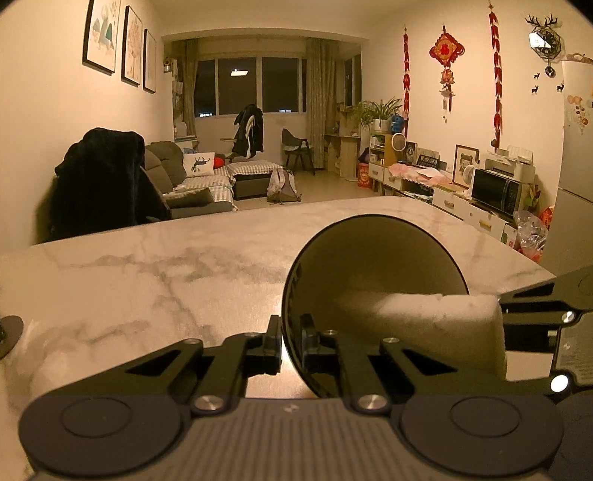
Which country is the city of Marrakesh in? Morocco
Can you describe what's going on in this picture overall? A black gripper is near a round dark object at a marble-patterned table, with a pale cylindrical item just beside it. Behind the table is a lived-in home with a grey sofa, framed pictures on the left wall and red hanging decorations on the right wall. It looks like night-time outside, and the room is lit with a warm glow.
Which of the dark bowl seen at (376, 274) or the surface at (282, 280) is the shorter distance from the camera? The dark bowl seen at (376, 274).
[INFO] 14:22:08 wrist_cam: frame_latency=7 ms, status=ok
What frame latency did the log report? 7 ms
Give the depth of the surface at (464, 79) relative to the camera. 2.061 meters.
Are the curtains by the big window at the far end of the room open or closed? They are open, leaving the dark window panes visible.
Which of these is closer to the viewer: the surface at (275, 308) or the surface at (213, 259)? The surface at (275, 308).
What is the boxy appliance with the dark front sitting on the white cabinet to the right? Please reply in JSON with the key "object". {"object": "microwave oven"}
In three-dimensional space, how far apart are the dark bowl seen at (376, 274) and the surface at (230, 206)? 1.265 meters.
